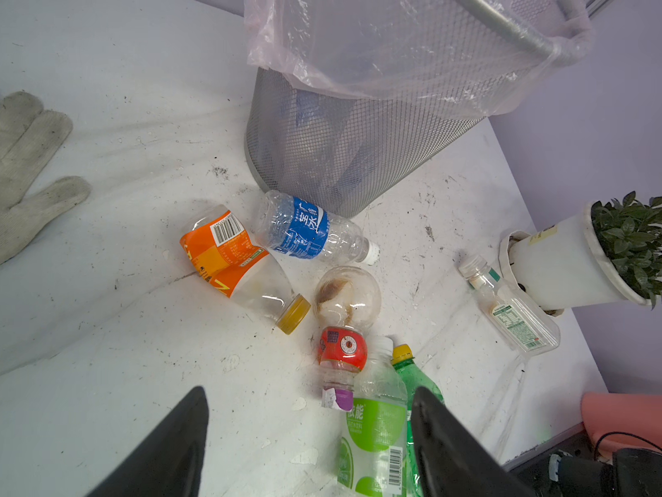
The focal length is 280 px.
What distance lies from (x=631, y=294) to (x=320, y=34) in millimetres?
536

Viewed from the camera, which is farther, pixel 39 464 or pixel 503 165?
pixel 503 165

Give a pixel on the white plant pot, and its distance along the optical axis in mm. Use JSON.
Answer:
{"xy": [555, 266], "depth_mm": 494}

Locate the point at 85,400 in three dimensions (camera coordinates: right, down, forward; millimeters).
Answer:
(-209, 120, 224)

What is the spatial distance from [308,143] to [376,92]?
0.094 metres

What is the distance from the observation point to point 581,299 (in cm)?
49.2

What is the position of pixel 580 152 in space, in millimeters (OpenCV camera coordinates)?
(559, -203, 662)

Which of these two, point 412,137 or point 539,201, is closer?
point 412,137

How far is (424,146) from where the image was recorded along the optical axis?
0.841 ft

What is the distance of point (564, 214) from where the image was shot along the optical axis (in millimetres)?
691

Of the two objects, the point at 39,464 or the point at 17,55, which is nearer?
the point at 39,464

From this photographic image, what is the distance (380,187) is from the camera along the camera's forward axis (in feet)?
1.067

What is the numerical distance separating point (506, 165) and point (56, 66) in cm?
86.3

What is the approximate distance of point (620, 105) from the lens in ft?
1.988

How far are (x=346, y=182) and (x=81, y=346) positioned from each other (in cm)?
29.0

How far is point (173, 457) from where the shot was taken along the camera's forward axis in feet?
0.230

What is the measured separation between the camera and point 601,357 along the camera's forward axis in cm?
63.4

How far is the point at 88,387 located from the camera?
227 millimetres
